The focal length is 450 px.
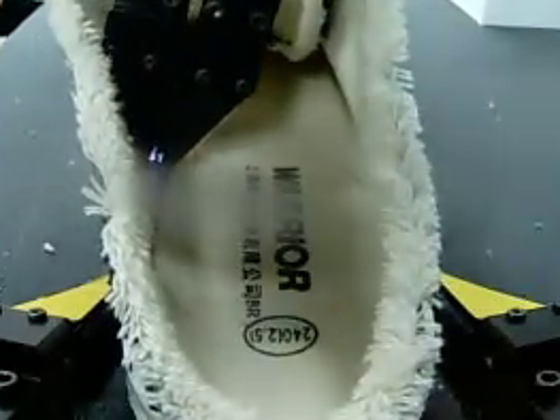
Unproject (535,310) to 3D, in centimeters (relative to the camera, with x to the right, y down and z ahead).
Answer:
(5.2, 2.3, 8.1)

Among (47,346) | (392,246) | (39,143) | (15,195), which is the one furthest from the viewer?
(39,143)

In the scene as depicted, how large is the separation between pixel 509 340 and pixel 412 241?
0.098ft

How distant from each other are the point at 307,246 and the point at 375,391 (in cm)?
4.7

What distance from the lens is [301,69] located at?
0.465ft

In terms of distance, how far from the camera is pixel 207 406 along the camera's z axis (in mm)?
77

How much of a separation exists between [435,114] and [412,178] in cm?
13.7

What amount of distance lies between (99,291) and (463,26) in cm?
31.8

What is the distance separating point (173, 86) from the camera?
115 millimetres

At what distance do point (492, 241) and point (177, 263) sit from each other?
112 millimetres

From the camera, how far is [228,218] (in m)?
0.126

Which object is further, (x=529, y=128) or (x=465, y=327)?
(x=529, y=128)

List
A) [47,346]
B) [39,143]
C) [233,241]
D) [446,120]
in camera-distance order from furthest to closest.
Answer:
[446,120] → [39,143] → [233,241] → [47,346]

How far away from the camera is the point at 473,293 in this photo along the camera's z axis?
0.098 m

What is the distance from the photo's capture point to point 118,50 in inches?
4.16

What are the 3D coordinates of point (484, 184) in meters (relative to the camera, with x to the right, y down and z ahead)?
(0.087, -0.008, 0.178)

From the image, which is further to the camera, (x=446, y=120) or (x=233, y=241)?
(x=446, y=120)

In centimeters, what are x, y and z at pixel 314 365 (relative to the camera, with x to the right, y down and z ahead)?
(0.8, 3.6, 9.8)

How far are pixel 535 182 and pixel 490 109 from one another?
2.34 inches

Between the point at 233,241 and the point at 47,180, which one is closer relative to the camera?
the point at 233,241

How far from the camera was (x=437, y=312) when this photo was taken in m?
0.097

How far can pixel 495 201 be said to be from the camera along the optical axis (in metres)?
0.170

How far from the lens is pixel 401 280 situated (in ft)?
0.297
